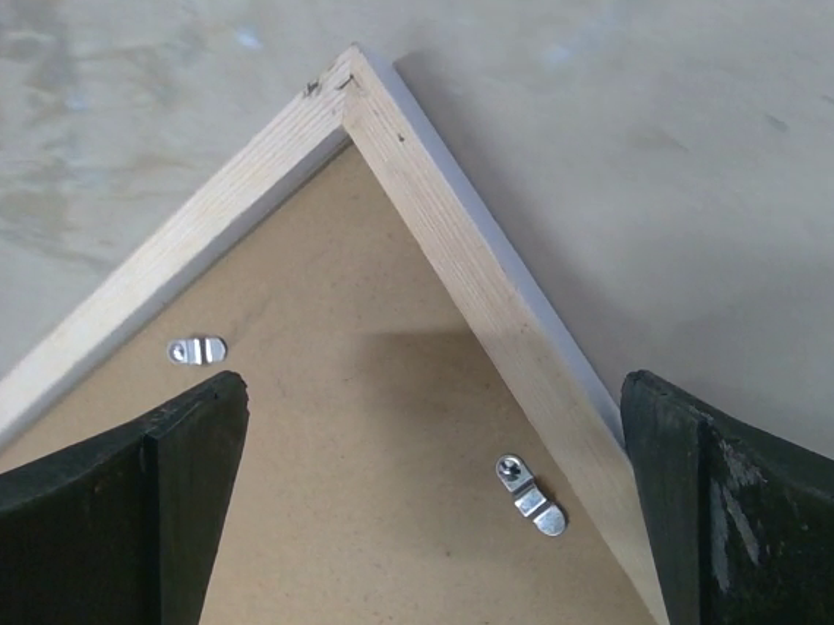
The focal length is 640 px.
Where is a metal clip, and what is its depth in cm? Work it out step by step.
Position in the image: (537, 507)
Edges: (499, 458), (558, 533)
Size in the image = √((558 - 499)² + (533 - 458)²) = 95 px
Real size ≈ 2.5 cm
Distance from the camera = focal length × real size / size in the image = 640 × 2.5 / 95 = 16.8 cm
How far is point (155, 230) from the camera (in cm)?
21.5
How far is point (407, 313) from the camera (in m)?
0.18
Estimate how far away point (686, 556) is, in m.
0.11
